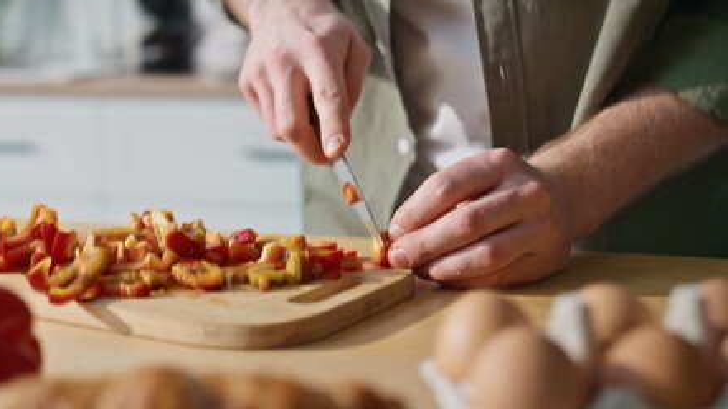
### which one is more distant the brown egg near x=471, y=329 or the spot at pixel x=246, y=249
the spot at pixel x=246, y=249

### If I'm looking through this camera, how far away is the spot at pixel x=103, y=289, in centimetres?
115 cm

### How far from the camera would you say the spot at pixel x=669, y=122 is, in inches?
50 in

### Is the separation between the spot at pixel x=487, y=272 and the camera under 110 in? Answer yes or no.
yes

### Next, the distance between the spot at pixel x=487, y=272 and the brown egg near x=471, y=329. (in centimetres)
32 cm

